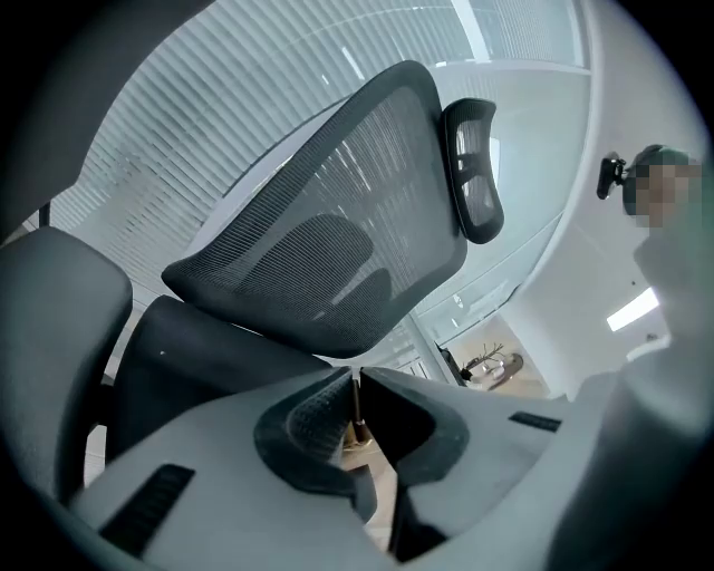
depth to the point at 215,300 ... 22.0 cm.
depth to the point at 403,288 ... 40.8 cm.
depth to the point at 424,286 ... 45.1 cm.
